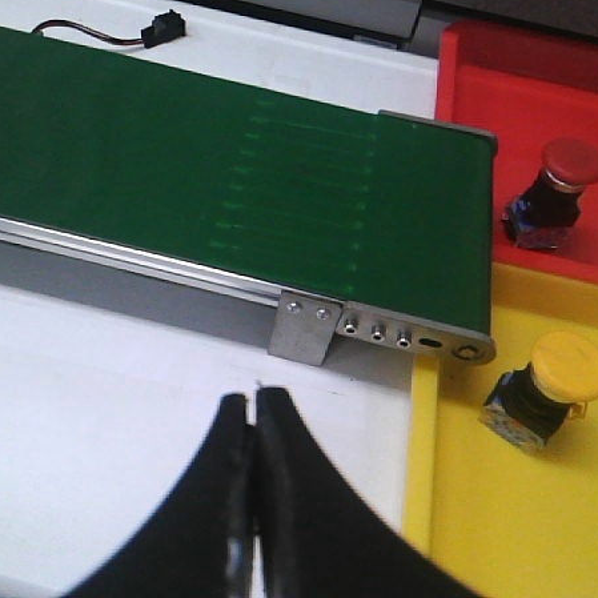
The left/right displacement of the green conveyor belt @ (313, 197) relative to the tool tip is 3 cm right.
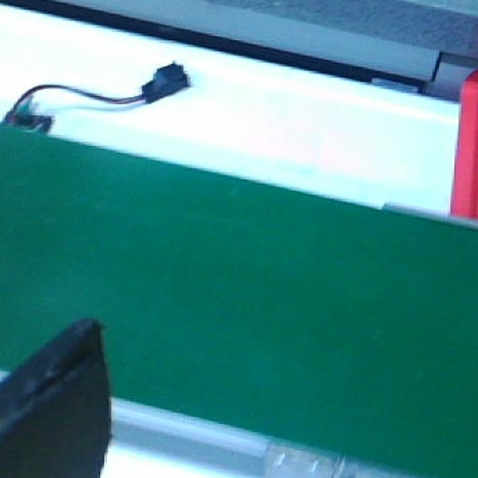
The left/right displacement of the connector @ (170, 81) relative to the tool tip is 11 cm left.
